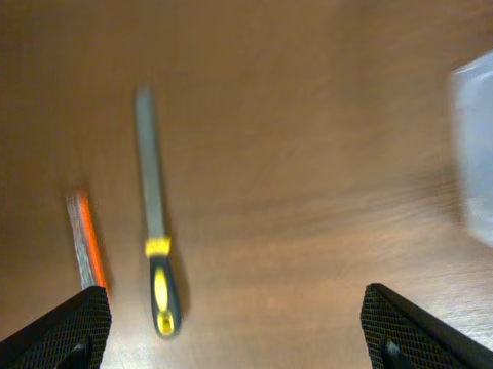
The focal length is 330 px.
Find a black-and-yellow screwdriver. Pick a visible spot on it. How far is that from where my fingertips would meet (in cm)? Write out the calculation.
Where the fingertips would meet: at (234, 303), depth ≈ 9.5 cm
Black-and-yellow screwdriver: at (165, 302), depth ≈ 33.9 cm
Ahead = object depth − fingertip depth = 33.9 − 9.5 = 24.4 cm
Right of the fingertips ≈ -7.3 cm
Down from the fingertips ≈ 8.6 cm
Distance = √(ahead² + right² + down²) = √(24.4² + (-7.3)² + 8.6²) = 26.9 cm
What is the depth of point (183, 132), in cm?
33.4
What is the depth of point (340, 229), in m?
0.335
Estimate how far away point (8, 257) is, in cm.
36.2
